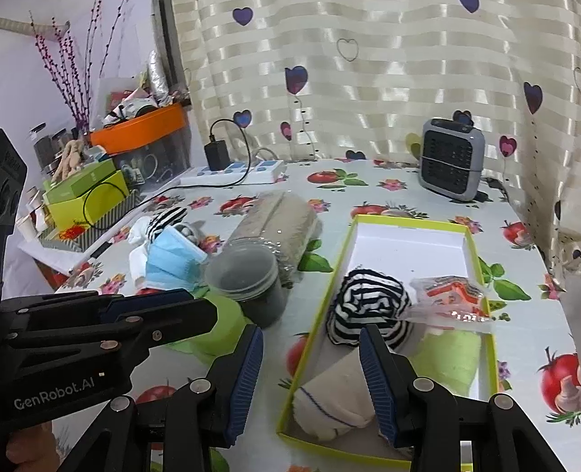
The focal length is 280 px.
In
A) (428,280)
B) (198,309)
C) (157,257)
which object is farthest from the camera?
(157,257)

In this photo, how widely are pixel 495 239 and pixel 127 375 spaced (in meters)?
0.433

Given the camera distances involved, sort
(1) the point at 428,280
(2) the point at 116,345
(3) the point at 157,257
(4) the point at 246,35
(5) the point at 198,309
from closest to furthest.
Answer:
(2) the point at 116,345 < (5) the point at 198,309 < (1) the point at 428,280 < (3) the point at 157,257 < (4) the point at 246,35

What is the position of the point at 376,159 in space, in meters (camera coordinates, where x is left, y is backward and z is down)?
(-0.195, -0.606, -0.179)

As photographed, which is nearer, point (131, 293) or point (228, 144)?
point (131, 293)

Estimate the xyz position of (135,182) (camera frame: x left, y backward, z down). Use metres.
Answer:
(0.439, -0.693, -0.159)

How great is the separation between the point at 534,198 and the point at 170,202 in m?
0.811

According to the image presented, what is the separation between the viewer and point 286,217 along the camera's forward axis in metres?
0.322

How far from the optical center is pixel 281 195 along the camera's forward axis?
1.164 feet

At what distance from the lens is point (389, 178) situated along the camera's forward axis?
0.525 m

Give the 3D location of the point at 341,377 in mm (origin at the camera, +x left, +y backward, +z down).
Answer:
(-32, -163, 92)

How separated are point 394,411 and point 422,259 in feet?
0.906

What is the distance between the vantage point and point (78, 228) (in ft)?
1.848

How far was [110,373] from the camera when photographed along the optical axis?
72 mm

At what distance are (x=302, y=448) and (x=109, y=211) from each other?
0.634 metres

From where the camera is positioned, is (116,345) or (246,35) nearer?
(116,345)

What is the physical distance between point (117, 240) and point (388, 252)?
1.642 feet

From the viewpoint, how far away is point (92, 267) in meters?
0.428

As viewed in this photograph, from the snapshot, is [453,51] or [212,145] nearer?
[453,51]

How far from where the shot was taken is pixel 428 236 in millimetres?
326

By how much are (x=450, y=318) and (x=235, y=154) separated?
660 millimetres

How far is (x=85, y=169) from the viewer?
594 millimetres

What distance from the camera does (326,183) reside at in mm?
539
